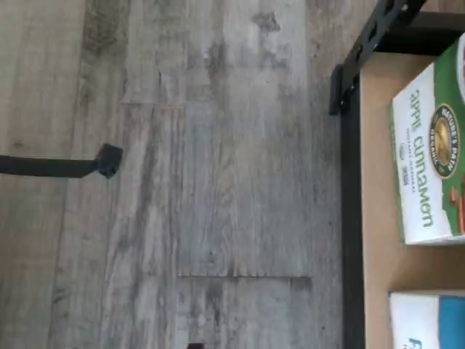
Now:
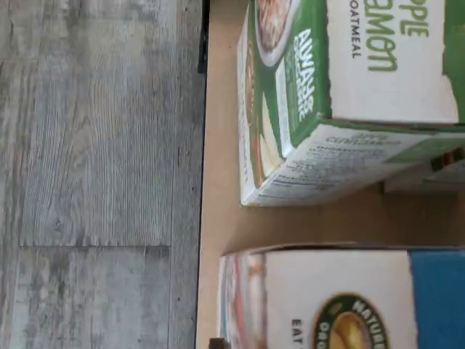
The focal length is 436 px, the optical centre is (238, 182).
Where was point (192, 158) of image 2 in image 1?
[327, 195]
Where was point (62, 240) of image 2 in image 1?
[215, 270]
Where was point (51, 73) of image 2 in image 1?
[198, 118]
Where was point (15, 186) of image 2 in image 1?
[171, 221]
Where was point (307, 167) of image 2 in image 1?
out of view
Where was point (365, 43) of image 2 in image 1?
out of view
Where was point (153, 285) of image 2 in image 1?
[299, 314]
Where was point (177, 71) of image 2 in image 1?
[309, 114]
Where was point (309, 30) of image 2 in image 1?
out of view
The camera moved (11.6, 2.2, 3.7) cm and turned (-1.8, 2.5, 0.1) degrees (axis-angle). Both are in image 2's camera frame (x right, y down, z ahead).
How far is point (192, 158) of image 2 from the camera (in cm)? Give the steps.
Match in image 1: (327, 195)
Lens distortion: small
Without the rotation = (327, 195) rotated by (1.8, -2.5, -0.1) degrees = (307, 181)
Disparity in x = 307 - 192 = 115 px
Pixels from centre = 307 - 238 = 69 px
Depth = (focal length × move right - pixels from centre × move ahead) / disparity = (436 × 11.6 - 69 × 3.7) / 115 = (5057.6 - 255.3) / 115 = 4802.3 / 115 = 41.8 cm
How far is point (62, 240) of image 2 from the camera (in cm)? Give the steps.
Match in image 1: (215, 270)
Lens distortion: small
Without the rotation = (215, 270) rotated by (1.8, -2.5, -0.1) degrees = (196, 256)
Disparity in x = 196 - 62 = 134 px
Pixels from centre = 196 - 238 = -42 px
Depth = (focal length × move right - pixels from centre × move ahead) / disparity = (436 × 11.6 - (-42) × 3.7) / 134 = (5057.6 - (-155.4)) / 134 = 5213 / 134 = 38.9 cm
